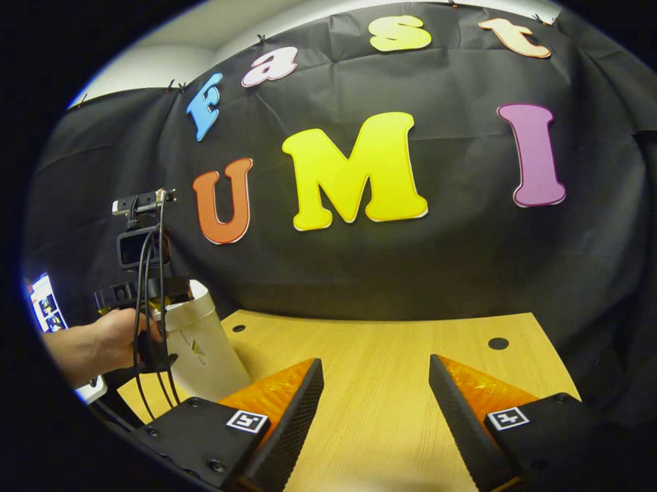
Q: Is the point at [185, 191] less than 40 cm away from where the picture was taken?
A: Nope.
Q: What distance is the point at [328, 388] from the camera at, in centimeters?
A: 43.7
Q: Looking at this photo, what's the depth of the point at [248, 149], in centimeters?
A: 67.7
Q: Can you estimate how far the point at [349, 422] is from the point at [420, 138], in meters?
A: 0.697
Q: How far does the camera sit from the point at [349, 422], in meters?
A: 0.328
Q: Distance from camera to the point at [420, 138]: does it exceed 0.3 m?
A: Yep.
